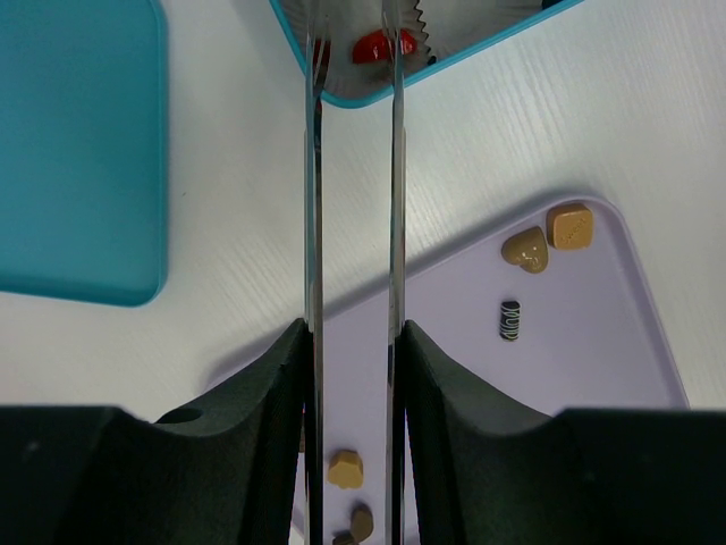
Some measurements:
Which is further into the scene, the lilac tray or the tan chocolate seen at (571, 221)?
The lilac tray
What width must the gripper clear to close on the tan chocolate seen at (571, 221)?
Roughly 2.7 cm
